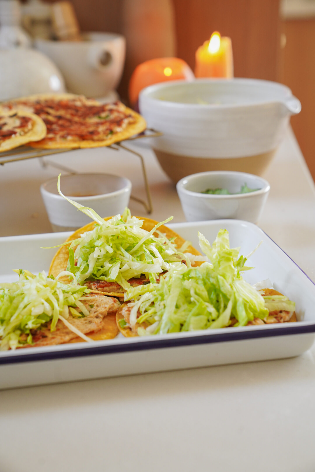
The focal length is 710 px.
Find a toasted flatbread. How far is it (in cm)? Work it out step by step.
Position in the image: (256, 321)
Opposite edges: (117, 322), (295, 314)
Apparent size = sqrt((295 - 117)**2 + (322 - 314)**2) = 178 px
Physical size ~ 14.8 cm
Depth = focal length * physical size / apparent size = 710 * 14.8 / 178 = 59.0 cm
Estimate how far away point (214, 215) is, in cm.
75.1
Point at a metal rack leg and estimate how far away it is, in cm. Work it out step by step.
Position in the image: (145, 177)
Opposite edges: (120, 142), (151, 212)
Apparent size = sqrt((151 - 120)**2 + (212 - 142)**2) = 77 px
Physical size ~ 9.1 cm
Depth = focal length * physical size / apparent size = 710 * 9.1 / 77 = 83.9 cm
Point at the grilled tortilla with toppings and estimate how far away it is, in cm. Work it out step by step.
Position in the image: (202, 297)
Opposite edges: (117, 310), (292, 301)
Apparent size = sqrt((292 - 117)**2 + (310 - 301)**2) = 175 px
Physical size ~ 14.4 cm
Depth = focal length * physical size / apparent size = 710 * 14.4 / 175 = 58.4 cm
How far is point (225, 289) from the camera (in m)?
0.581
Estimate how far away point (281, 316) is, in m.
0.585
